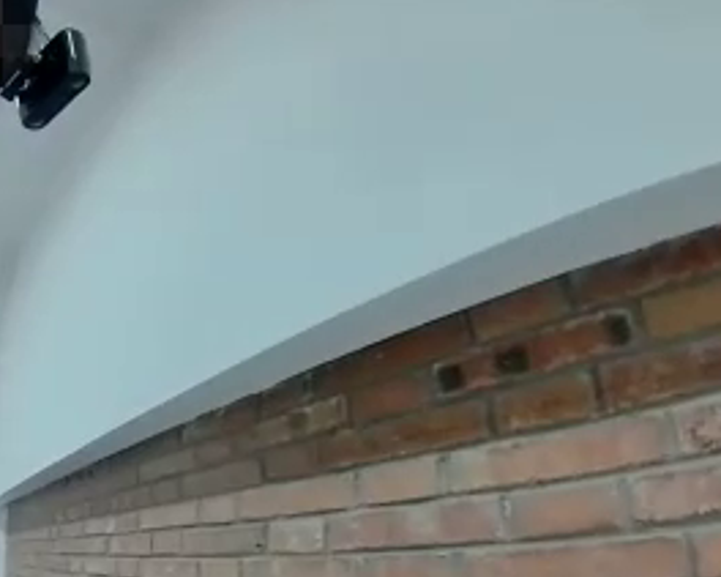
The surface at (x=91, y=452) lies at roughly 0.779 m from the camera.
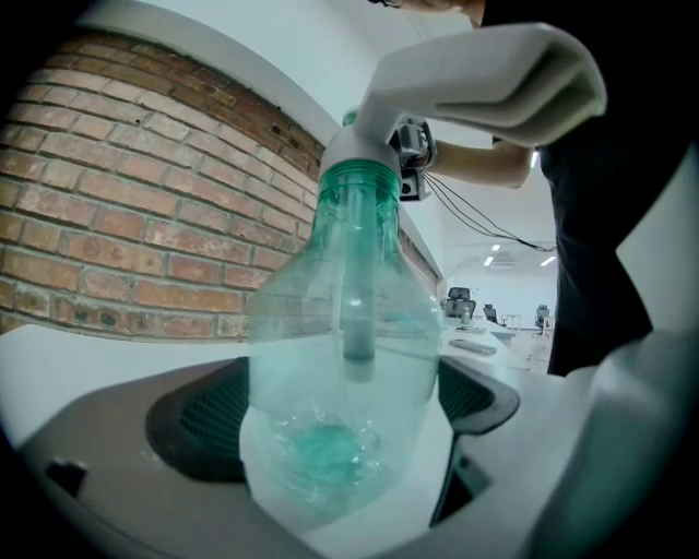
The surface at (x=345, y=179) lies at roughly 0.094 m from the camera.
